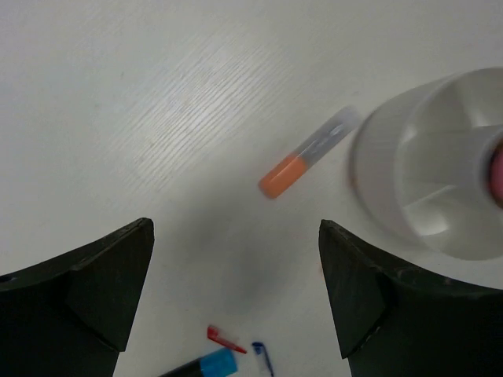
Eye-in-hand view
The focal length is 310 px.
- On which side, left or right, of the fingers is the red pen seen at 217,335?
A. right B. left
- B
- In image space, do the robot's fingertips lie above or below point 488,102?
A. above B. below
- B
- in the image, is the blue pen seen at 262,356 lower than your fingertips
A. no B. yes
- B
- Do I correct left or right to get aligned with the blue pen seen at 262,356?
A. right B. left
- A
